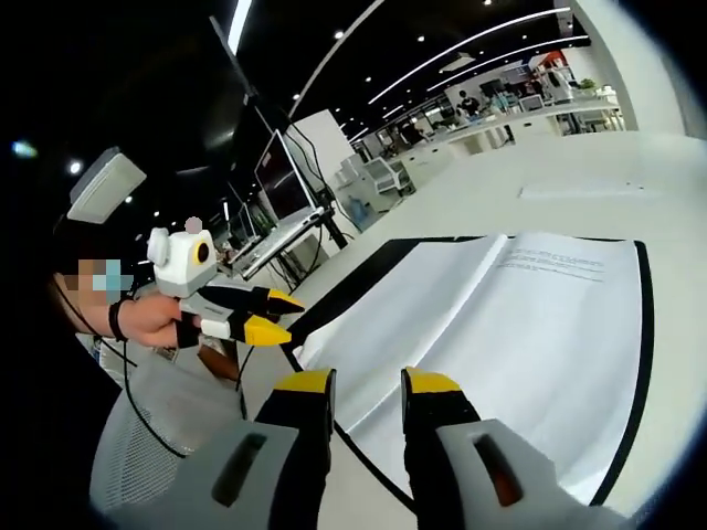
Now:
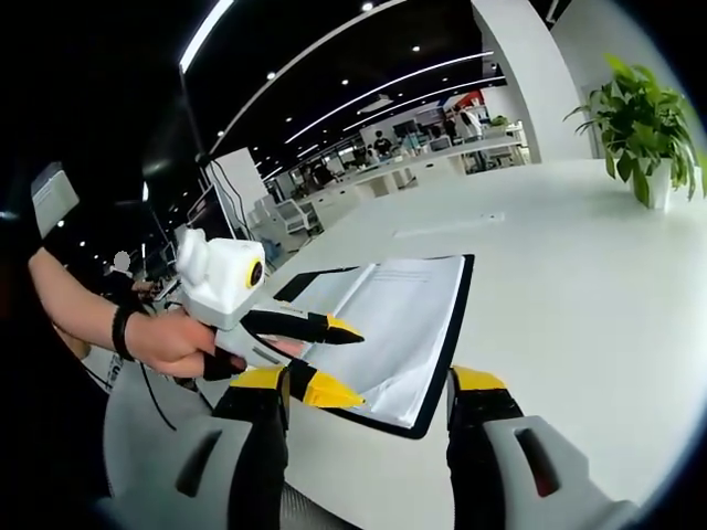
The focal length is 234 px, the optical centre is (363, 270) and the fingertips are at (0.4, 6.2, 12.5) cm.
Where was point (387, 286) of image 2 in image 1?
[542, 280]
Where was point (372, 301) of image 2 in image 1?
[525, 302]
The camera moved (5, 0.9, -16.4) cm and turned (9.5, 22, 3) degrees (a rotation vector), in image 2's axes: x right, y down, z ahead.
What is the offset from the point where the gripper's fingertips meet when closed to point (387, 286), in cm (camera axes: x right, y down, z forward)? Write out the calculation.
Match in image 1: (542, 280)
Lens distortion: too large to triangulate
Depth ≈ 39.0 cm
Right of the camera = (x − centre x) × depth / focal length = (387 − 363) × 39.0 / 234 = 4.0 cm
Down from the camera = (y − centre y) × depth / focal length = (286 − 270) × 39.0 / 234 = 2.7 cm
Offset = (right, down, depth) − fingertips = (4.0, 2.7, 39.0) − (0.4, 6.2, 12.5) = (3.6, -3.5, 26.5) cm
Between the fingers? no
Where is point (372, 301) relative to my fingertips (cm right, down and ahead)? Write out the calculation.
Match in image 1: (525, 302)
Lens distortion: too large to triangulate
Depth ≈ 36.7 cm
Right of the camera = (x − centre x) × depth / focal length = (372 − 363) × 36.7 / 234 = 1.4 cm
Down from the camera = (y − centre y) × depth / focal length = (301 − 270) × 36.7 / 234 = 4.9 cm
Offset = (right, down, depth) − fingertips = (1.4, 4.9, 36.7) − (0.4, 6.2, 12.5) = (1.0, -1.3, 24.2) cm
Between the fingers? no
